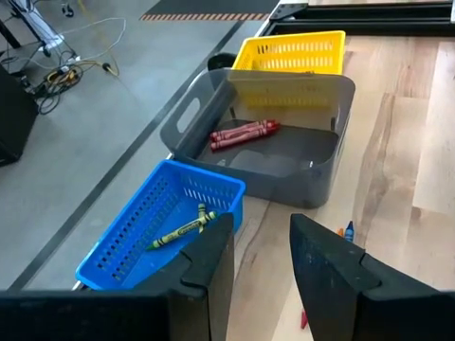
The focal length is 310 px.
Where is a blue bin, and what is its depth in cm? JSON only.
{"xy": [180, 186], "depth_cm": 37.0}
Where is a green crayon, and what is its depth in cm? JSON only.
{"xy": [168, 238], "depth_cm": 34.0}
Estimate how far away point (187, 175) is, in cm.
34.8
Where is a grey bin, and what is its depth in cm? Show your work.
Pixel: (283, 162)
Endpoints: (176, 106), (339, 146)
Size in pixels = √((339 − 176)² + (146 − 106)²) = 168 px
Physical size ≈ 20.8 cm
Distance from the camera = focal length × physical size ÷ size in pixels = 310 × 20.8 ÷ 168 = 38.4 cm
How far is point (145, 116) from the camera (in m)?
1.96
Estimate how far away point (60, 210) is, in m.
1.60
